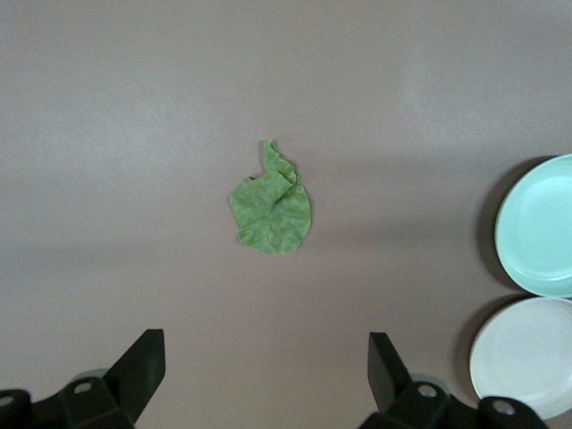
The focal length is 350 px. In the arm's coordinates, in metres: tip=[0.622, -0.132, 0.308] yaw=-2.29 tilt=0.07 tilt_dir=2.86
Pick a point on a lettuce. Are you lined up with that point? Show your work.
Lettuce: at (272, 209)
Where the gripper would land: (274, 228)
Gap right in the image ≈ -0.001 m
Gap up in the image ≈ 0.027 m
Image right, in the arm's axes = (cos(yaw), sin(yaw)) = (cos(-2.29), sin(-2.29)) = (-0.659, -0.752)
Image up, in the arm's axes = (-sin(yaw), cos(yaw)) = (0.752, -0.659)
Move = gap right · image right + gap up · image up = -0.001 · (-0.659, -0.752) + 0.027 · (0.752, -0.659) = (0.021, -0.017) m
Target = tip + move = (0.622, -0.132) + (0.021, -0.017) = (0.643, -0.149) m
Distance to move = √(0.021² + (-0.017)²) = 0.027 m
Lined up (within 0.02 m)? 0.027 ≥ 0.02, so no
